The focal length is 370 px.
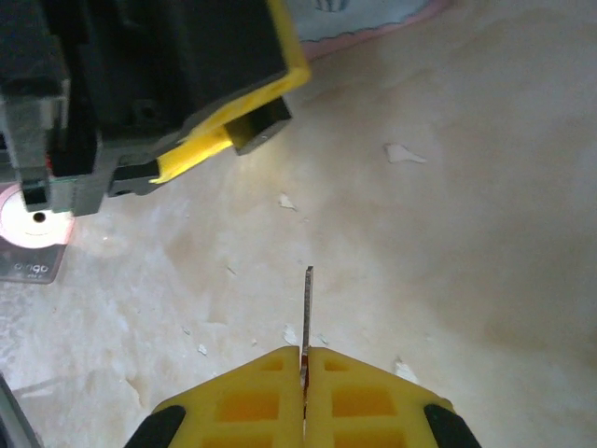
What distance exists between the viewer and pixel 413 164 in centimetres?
12.2

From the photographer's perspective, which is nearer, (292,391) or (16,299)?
(292,391)

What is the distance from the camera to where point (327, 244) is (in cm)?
13.8

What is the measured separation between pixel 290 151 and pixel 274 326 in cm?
7.4

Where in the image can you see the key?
(308, 298)

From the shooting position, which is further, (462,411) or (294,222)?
(294,222)

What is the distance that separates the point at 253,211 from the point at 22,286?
1.137ft

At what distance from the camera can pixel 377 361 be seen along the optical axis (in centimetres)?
11.6

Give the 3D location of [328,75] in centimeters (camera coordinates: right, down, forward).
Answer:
(1.3, -6.5, 15.5)

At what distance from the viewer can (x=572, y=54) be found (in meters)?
0.098

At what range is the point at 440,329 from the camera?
10.6cm

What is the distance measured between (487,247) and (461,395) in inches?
1.61

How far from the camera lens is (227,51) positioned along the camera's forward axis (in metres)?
0.099

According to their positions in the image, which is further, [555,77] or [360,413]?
[555,77]

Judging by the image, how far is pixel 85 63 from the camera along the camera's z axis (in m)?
0.083

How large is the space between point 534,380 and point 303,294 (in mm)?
77

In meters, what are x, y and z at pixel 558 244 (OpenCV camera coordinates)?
(0.066, 0.004, 0.092)

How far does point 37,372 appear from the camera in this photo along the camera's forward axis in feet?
0.994
